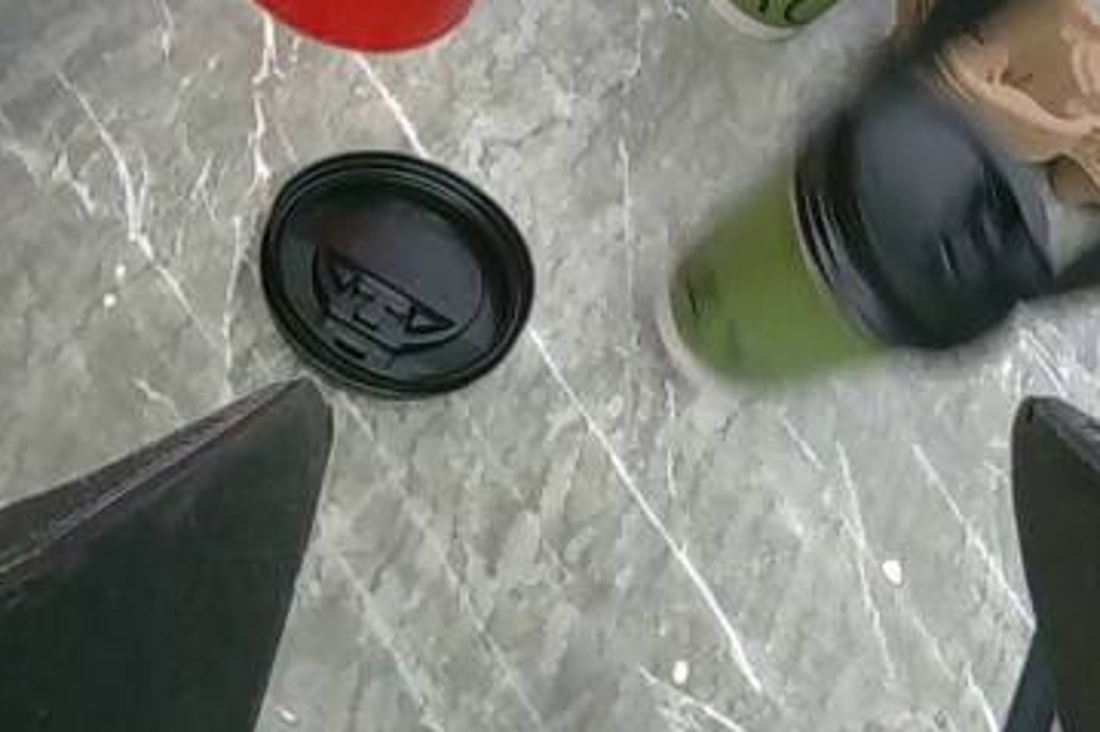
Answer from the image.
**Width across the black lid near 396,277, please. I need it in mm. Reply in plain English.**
A gripper closing on the black lid near 396,277 needs an opening of about 92 millimetres.

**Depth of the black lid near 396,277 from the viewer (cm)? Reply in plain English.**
Relative to the camera, the black lid near 396,277 sits at a depth of 41.4 centimetres.

